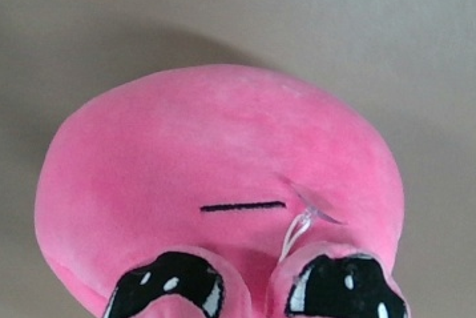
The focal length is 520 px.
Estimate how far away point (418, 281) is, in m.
0.46
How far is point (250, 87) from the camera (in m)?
0.27
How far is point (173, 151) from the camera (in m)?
0.23
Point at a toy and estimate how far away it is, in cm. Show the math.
Pixel: (224, 174)
Edges: (35, 207), (397, 252)
Size in pixels = √((397 − 35)² + (252 − 207)²) = 365 px
True size ≈ 16.4 cm
Depth = focal length × true size ÷ size in pixels = 520 × 16.4 ÷ 365 = 23.4 cm
